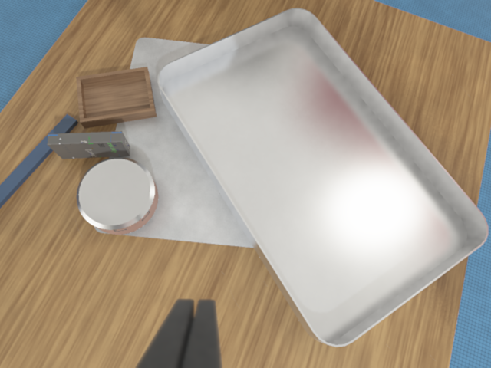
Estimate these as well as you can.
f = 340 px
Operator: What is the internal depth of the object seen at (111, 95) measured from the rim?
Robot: 11 mm
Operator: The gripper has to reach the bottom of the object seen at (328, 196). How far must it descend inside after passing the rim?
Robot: 31 mm
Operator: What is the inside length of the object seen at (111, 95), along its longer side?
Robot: 82 mm
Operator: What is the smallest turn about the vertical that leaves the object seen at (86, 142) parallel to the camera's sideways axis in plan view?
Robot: 5°
